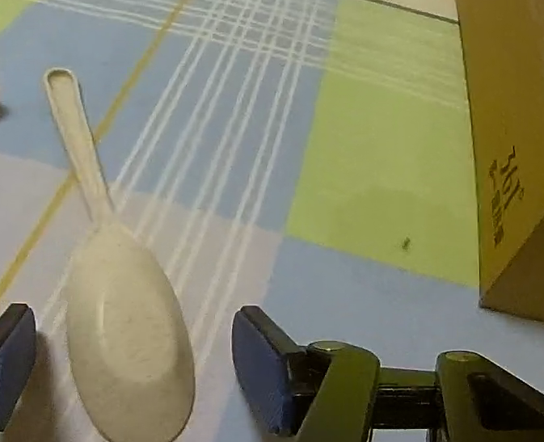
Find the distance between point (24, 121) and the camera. Maybe 0.215 m.
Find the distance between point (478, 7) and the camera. Maybe 0.271 m.
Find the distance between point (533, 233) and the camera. Maybe 0.169 m.
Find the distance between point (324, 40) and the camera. Maybe 0.281 m.
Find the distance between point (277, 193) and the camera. Maybe 0.215 m.
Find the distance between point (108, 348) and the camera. Maybe 0.133 m.
